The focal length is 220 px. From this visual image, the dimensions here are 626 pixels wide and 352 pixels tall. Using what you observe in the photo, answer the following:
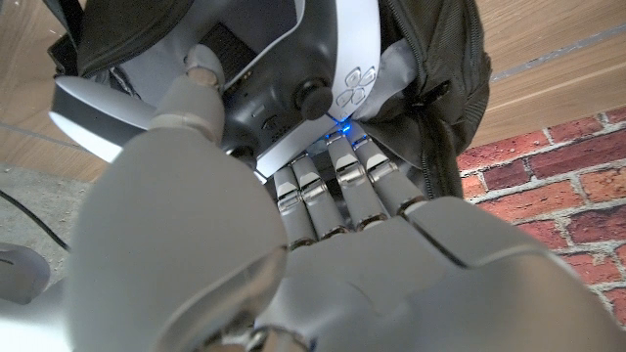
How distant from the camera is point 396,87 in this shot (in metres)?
0.184

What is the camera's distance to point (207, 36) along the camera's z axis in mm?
188

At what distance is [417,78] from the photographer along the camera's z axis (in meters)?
0.181

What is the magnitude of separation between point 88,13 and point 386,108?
252 millimetres

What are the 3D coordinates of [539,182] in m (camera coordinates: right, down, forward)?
(0.548, 0.001, 0.515)

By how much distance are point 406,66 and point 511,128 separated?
0.502 metres

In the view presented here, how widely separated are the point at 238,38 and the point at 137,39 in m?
0.075

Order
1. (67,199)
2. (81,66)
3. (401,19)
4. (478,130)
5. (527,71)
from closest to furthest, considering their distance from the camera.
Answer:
(401,19) < (81,66) < (527,71) < (478,130) < (67,199)

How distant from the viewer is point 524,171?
21.00 inches

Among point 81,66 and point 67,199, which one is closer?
point 81,66

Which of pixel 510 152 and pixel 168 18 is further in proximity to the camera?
pixel 510 152

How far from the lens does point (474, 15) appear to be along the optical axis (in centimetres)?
17.2

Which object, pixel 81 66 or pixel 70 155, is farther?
pixel 70 155

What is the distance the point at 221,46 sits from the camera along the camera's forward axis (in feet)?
0.647

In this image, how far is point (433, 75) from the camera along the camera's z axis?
7.14 inches

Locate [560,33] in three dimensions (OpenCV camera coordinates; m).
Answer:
(0.349, -0.187, 0.301)

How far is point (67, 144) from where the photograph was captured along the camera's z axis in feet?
1.537

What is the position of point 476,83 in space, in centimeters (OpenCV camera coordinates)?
(17.1, -9.1, 22.0)

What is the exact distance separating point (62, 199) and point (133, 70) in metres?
0.646

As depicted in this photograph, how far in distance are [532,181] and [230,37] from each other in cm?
70.1

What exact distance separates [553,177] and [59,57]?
86.1 centimetres

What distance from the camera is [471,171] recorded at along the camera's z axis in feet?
1.927

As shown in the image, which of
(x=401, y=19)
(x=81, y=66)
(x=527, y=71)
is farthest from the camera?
(x=527, y=71)
